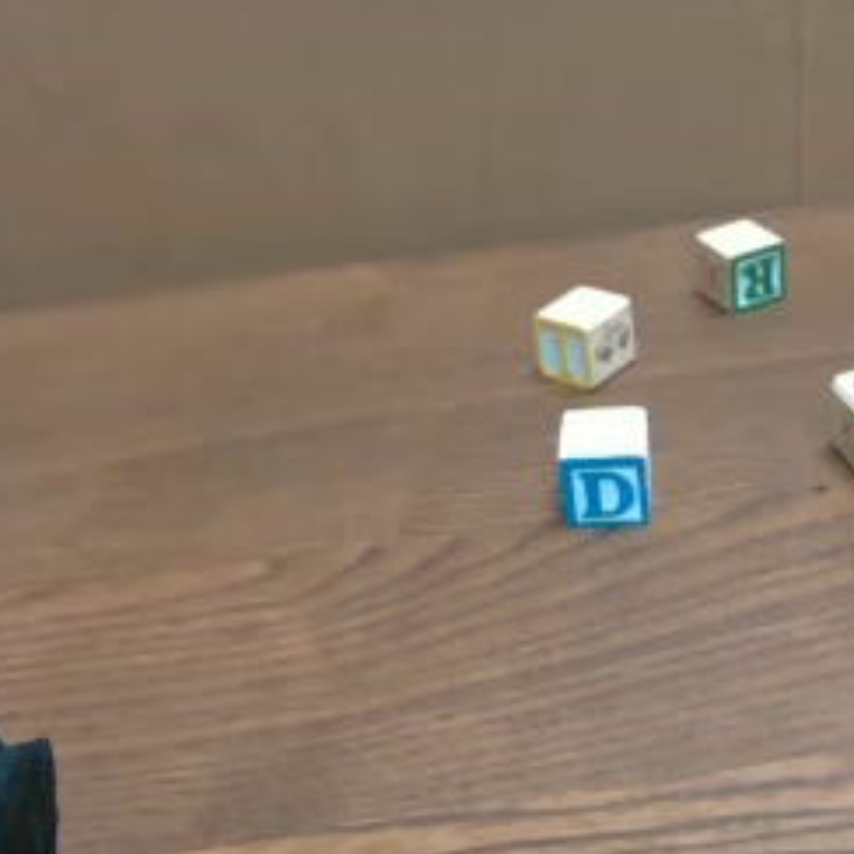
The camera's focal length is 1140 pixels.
What's the animal-picture cube at (586, 330)'s width? A rough figure will do. 4 cm.
What width must the gripper clear to close on the blue-faced cube at (603, 435)? A rough figure will do. 3 cm.
Which has the larger distance to the camera, the animal-picture cube at (586, 330) or the blue-faced cube at (603, 435)? The animal-picture cube.
